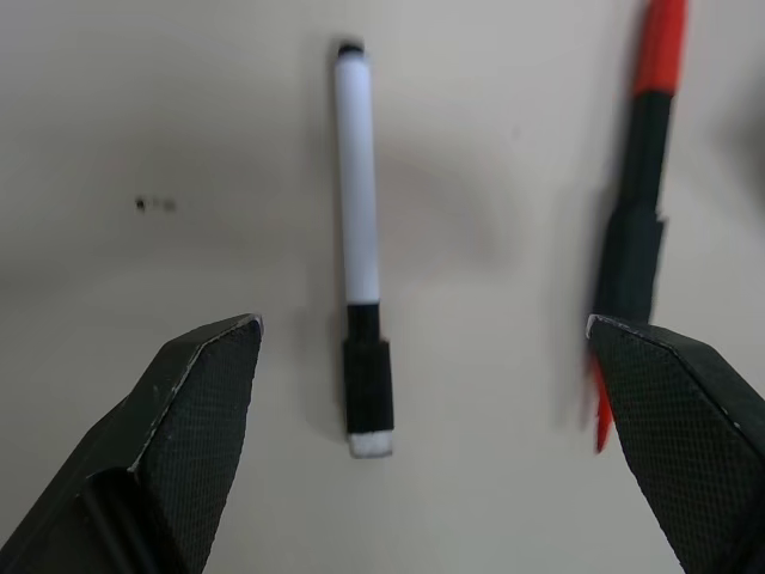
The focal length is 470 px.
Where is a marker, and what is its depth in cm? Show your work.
Location: (367, 382)
Edges: (349, 42), (371, 457)
Apparent size = √((371 − 349)² + (457 − 42)²) = 416 px
Real size ≈ 11.4 cm
Distance = focal length × real size / apparent size = 470 × 11.4 / 416 = 12.9 cm
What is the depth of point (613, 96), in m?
0.145
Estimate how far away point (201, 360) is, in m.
0.072
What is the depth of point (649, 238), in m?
0.137
